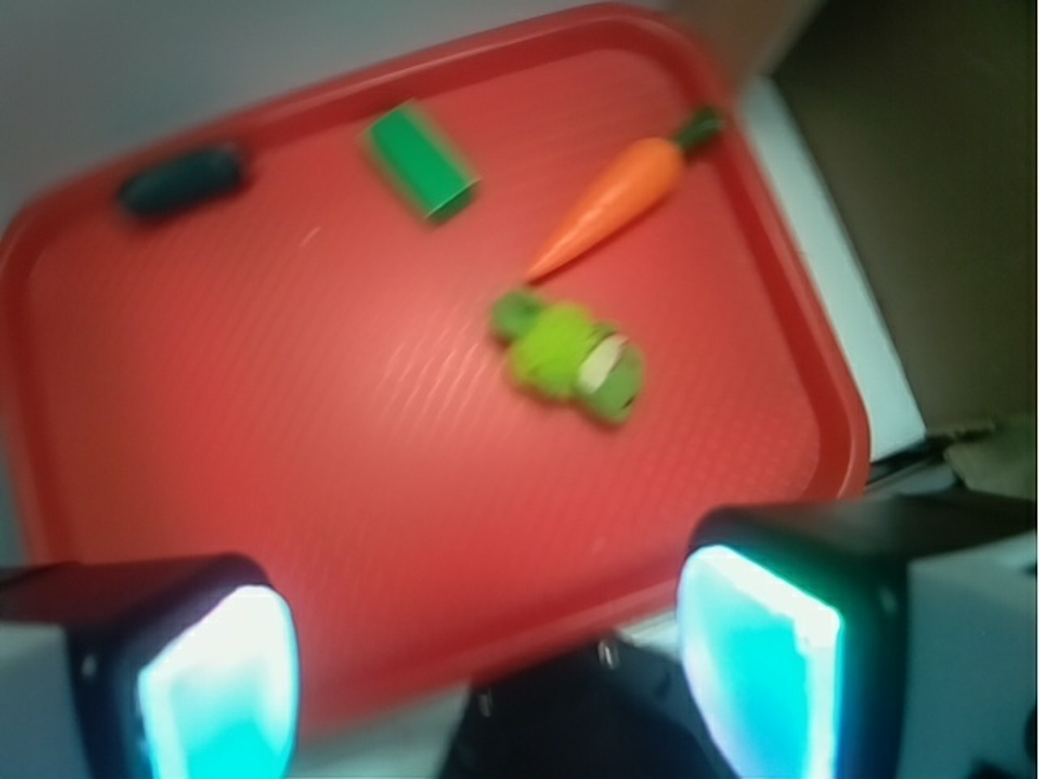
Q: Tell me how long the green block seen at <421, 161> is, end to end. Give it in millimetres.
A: 66
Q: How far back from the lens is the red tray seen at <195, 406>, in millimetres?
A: 268
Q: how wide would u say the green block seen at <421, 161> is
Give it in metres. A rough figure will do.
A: 0.03
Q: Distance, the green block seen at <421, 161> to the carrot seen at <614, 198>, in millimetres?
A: 100
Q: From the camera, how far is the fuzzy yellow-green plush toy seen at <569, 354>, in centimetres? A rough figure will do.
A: 24
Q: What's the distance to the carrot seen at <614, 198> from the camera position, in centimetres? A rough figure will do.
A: 26
